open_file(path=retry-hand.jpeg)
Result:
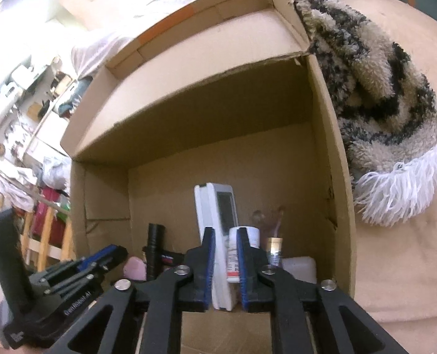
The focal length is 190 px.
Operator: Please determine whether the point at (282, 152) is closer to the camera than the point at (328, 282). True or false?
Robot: False.
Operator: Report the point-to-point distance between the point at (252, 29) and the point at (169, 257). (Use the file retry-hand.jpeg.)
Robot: 26.1 cm.
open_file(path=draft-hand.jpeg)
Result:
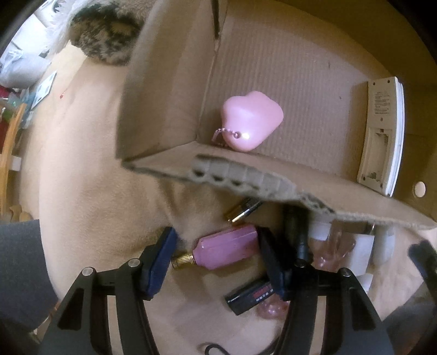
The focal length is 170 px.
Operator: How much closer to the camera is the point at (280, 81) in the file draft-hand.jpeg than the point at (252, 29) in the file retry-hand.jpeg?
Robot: 2.4 cm.
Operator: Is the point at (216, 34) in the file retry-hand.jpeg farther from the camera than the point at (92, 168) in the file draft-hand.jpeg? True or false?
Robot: True.
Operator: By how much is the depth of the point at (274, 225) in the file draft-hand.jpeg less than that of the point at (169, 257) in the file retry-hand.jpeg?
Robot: 11.1 cm.
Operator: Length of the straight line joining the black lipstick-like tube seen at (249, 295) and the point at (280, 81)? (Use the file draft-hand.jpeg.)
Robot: 15.9 cm.
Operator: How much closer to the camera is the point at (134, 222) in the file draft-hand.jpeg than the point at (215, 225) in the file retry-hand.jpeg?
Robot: 5.5 cm.
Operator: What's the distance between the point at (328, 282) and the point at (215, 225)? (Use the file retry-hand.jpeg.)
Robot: 10.7 cm.
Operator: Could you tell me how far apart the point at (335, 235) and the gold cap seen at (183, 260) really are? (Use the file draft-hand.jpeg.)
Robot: 12.1 cm.
